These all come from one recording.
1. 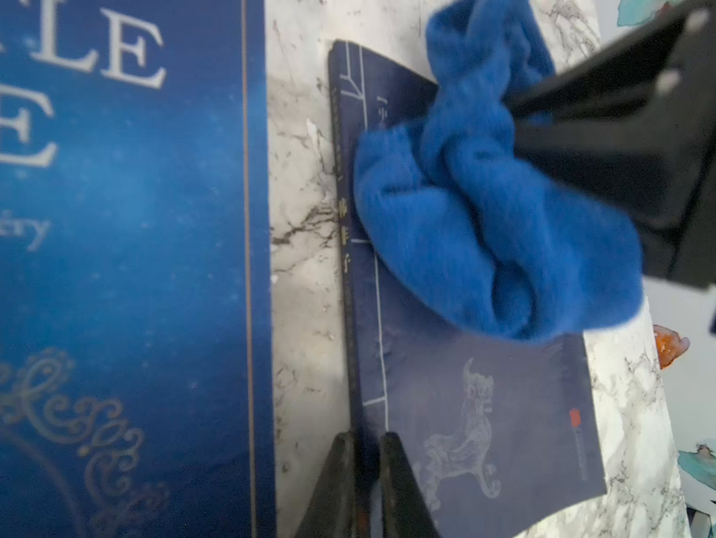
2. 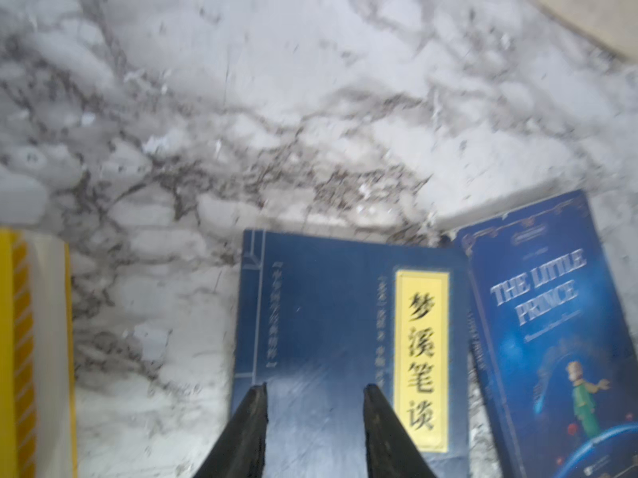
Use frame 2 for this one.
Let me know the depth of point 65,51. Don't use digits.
Five inches
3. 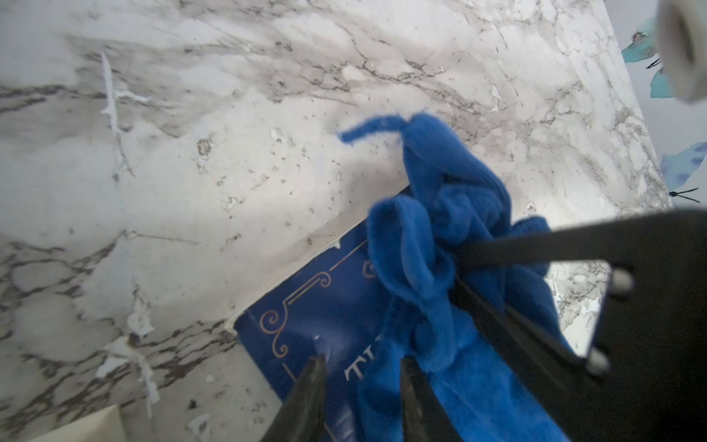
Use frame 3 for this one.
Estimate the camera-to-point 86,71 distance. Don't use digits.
Four inches
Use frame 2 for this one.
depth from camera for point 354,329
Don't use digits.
Six inches
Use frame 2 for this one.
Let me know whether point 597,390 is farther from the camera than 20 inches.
No
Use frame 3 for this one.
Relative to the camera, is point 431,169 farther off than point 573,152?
No
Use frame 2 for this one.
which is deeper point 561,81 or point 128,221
Point 561,81
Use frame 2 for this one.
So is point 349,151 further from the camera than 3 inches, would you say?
Yes
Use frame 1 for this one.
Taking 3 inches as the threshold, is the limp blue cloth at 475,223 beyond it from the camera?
Yes
